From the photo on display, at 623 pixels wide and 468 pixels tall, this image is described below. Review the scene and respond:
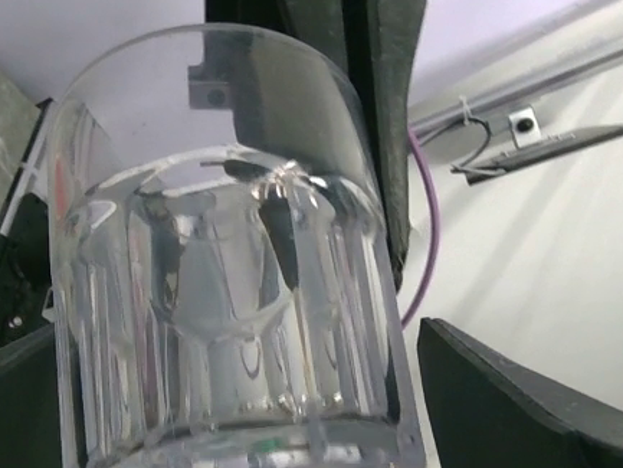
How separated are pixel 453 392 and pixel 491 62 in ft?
2.895

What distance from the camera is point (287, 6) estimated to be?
0.475ft

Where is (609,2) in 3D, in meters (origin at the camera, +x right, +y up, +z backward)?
(0.444, 0.346, -0.876)

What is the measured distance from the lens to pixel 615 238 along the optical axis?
127.0 centimetres

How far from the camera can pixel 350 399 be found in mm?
89

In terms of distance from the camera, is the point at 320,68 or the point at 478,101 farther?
the point at 478,101

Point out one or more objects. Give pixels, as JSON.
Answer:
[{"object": "glass", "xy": [232, 329]}]

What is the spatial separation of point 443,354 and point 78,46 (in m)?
0.781

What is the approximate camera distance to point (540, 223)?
1.234 m

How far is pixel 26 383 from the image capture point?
102 mm

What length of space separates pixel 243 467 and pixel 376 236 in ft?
0.172

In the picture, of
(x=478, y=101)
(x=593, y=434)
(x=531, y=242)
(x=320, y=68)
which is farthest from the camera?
(x=531, y=242)

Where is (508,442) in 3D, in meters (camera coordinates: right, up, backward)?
(0.031, -0.033, -0.089)

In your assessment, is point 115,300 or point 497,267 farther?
point 497,267

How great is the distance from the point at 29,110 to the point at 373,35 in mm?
755

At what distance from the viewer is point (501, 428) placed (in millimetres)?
91

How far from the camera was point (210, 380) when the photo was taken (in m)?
0.084

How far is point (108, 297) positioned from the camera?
9.4 centimetres
